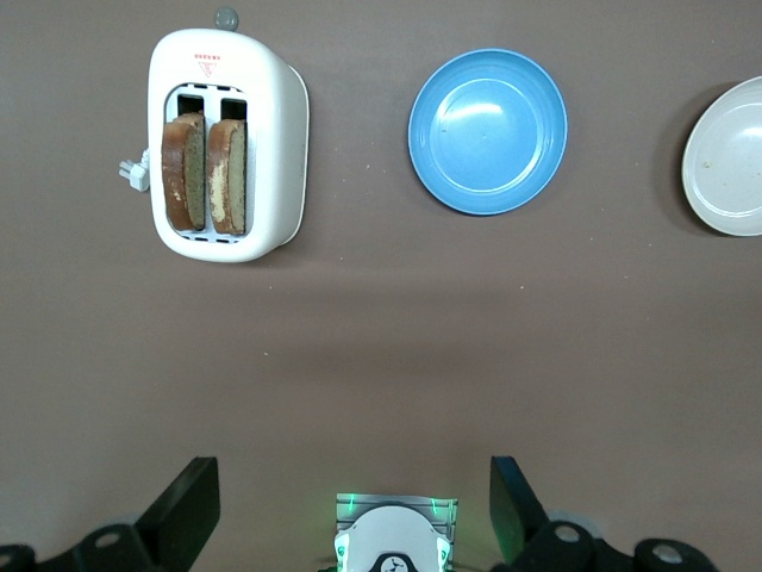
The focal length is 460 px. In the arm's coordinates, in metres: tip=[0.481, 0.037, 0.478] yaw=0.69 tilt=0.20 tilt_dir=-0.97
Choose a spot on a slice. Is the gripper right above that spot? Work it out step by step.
Slice: pixel (183, 134)
Spot straight below the gripper: (383, 235)
Error right in the image: about -0.168 m
Error up in the image: about 0.127 m
Image right, in the arm's axes = (cos(yaw), sin(yaw)) = (cos(0.69), sin(0.69)) = (0.771, 0.637)
Image up, in the arm's axes = (-sin(yaw), cos(yaw)) = (-0.637, 0.771)
Move = error right * image right + error up * image up = -0.168 * (0.771, 0.637) + 0.127 * (-0.637, 0.771) = (-0.210, -0.009) m
Target = tip + move = (0.481, 0.037) + (-0.210, -0.009) = (0.271, 0.028) m
Distance to move = sqrt((-0.210)^2 + (-0.009)^2) = 0.210 m
Lined up (within 0.02 m)? 0.210 >= 0.02, so no
